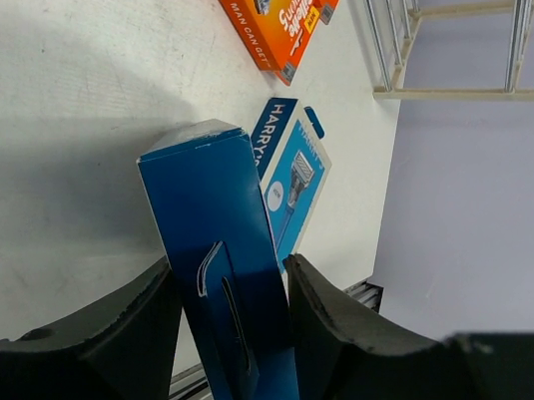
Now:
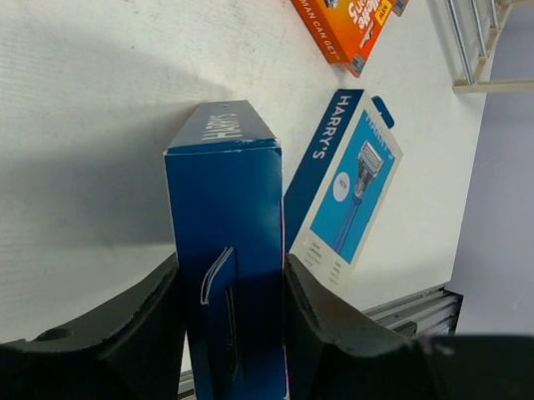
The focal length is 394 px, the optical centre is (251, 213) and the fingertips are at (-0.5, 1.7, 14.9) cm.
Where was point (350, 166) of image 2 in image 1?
[284, 175]
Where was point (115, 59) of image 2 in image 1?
[25, 62]
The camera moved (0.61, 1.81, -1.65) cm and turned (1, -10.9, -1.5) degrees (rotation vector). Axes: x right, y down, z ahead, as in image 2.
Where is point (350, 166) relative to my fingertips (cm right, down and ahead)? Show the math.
In image 1: (284, 175)
Lens distortion: small
Corrected for the turn = (284, 175) rotated by (-1, 10.9, 1.5) degrees = (362, 183)
Disparity in y = 183 − 166 = 17 px
Pixels from centre = 183 − 213 = -30 px
Depth = (focal length × move down − pixels from centre × move ahead) ÷ disparity = (394 × 1.81 − (-30) × (-1.65)) ÷ 17 = (713.14 − 49.5) ÷ 17 = 663.64 ÷ 17 = 39.0 cm
Right of the camera ≈ 9.9 cm
Down from the camera ≈ -4.8 cm
Offset = (right, down, depth) − fingertips = (9.9, -4.8, 39.0) − (-0.5, 1.7, 14.9) = (10.4, -6.5, 24.1) cm
Between the fingers? no
